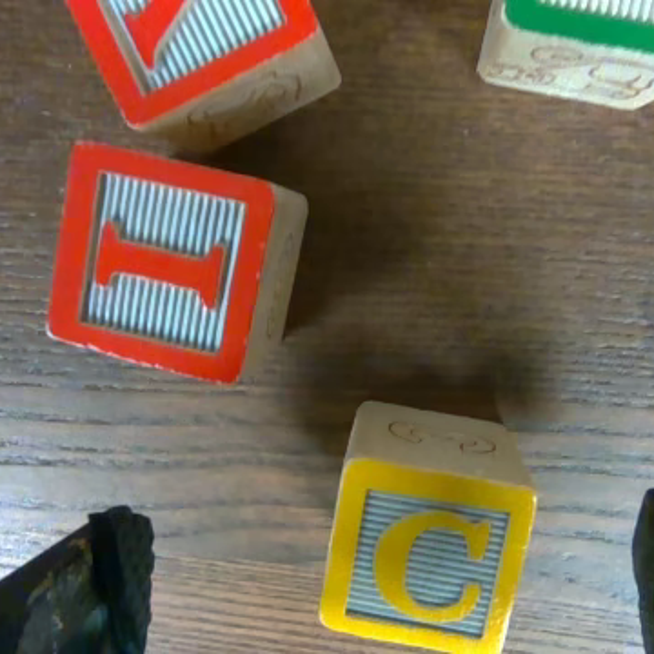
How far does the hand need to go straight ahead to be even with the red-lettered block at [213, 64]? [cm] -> 2.0
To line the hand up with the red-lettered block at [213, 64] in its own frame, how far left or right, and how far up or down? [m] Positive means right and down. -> [-0.022, -0.069]
